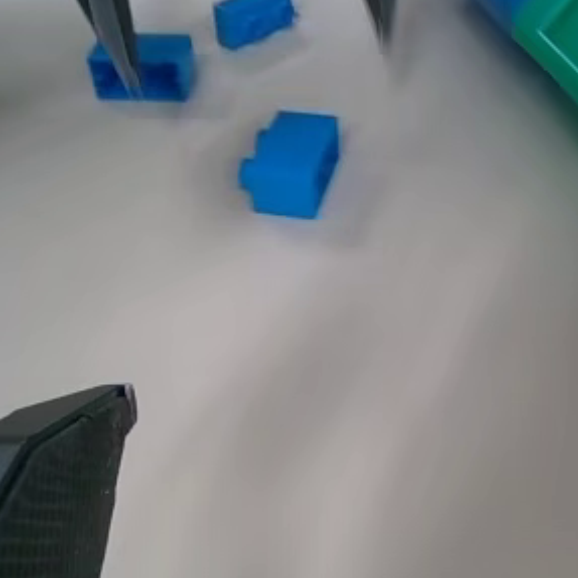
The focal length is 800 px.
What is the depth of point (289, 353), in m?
0.200
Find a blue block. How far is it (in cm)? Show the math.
Position in the image: (286, 174)
Edge pixels: (282, 213), (296, 113)
Size in the image = √((296 − 282)² + (213 − 113)²) = 101 px
True size ≈ 3.0 cm
Depth = focal length × true size / size in the image = 800 × 3.0 / 101 = 23.8 cm
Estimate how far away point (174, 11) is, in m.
0.323
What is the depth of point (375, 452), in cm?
17.9
